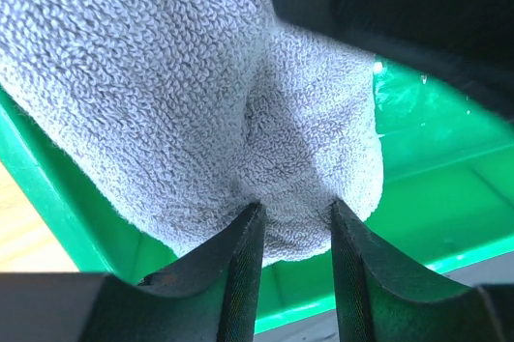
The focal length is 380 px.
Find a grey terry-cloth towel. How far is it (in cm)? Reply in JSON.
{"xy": [135, 36], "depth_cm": 8.5}
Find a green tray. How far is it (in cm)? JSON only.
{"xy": [474, 192], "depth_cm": 20.2}
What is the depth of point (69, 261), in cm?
19.7
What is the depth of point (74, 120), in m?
0.09
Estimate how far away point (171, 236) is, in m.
0.13
